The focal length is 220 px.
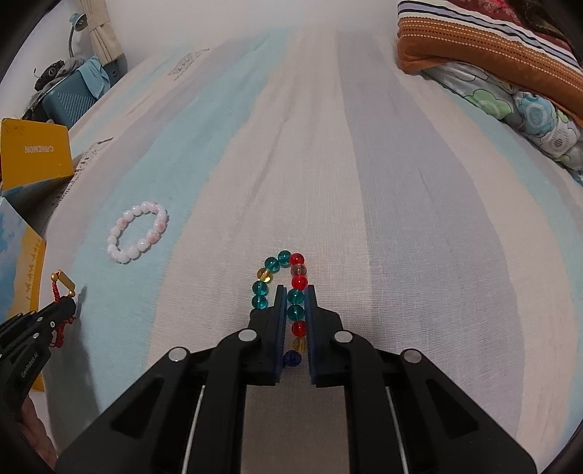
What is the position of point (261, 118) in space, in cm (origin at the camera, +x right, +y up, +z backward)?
(-5.1, 16.8, -28.2)

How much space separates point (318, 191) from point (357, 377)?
0.530ft

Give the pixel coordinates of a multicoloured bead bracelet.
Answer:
(296, 281)

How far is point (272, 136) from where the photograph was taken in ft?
0.827

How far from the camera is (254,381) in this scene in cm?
6.1

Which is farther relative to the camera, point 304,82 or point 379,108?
point 304,82

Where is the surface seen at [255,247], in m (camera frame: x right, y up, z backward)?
(-0.031, -0.007, -0.164)

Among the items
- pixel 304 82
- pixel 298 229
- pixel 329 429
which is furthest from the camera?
pixel 304 82

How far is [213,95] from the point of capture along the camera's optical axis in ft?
1.170

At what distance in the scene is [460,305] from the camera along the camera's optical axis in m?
0.131

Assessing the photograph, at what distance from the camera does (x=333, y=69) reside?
0.414 meters

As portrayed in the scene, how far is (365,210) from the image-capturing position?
0.180 metres

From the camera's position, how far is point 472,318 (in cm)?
12.4

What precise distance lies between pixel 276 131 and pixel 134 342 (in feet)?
0.883

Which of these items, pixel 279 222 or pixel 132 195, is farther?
pixel 132 195

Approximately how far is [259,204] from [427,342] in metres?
0.168

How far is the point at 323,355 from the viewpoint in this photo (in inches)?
2.71

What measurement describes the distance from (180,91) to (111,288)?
0.504m
